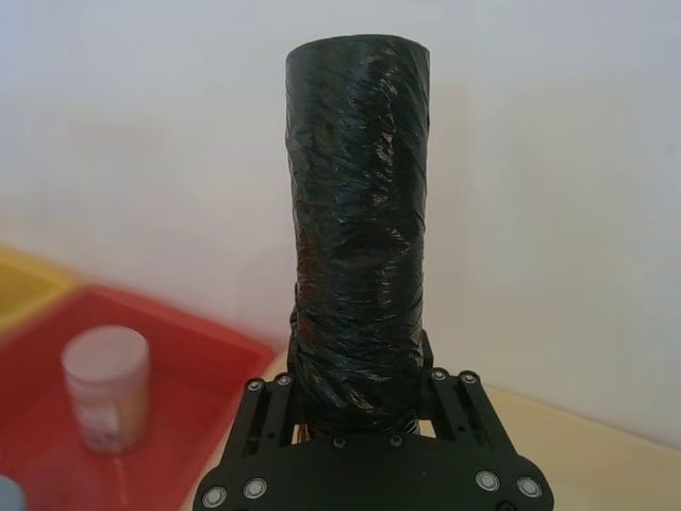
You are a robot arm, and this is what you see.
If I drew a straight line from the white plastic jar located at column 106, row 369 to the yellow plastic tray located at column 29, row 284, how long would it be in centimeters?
14.9
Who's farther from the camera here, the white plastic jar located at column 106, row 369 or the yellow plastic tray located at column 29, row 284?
yellow plastic tray
